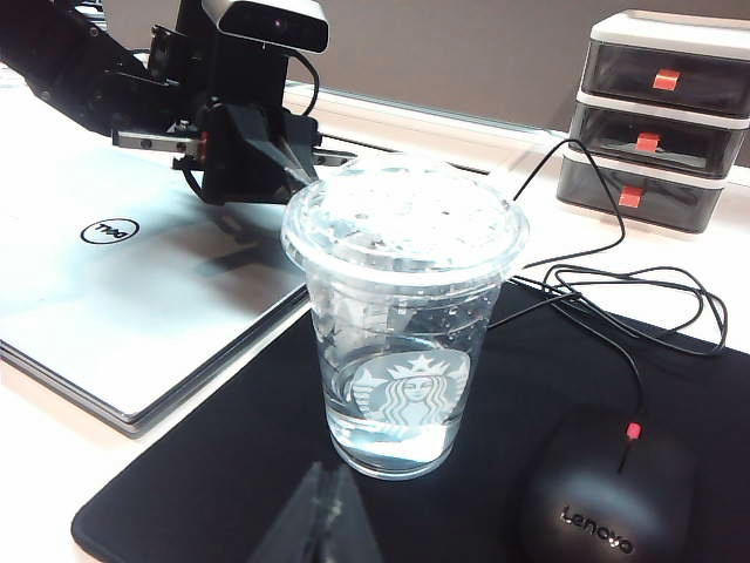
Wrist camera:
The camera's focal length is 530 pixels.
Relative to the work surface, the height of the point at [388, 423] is 0.045 meters.
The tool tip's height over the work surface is 0.131 meters.
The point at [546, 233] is 0.000 meters above the work surface.
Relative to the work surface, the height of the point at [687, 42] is 0.151 meters.
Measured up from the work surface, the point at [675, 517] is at 0.032 meters.
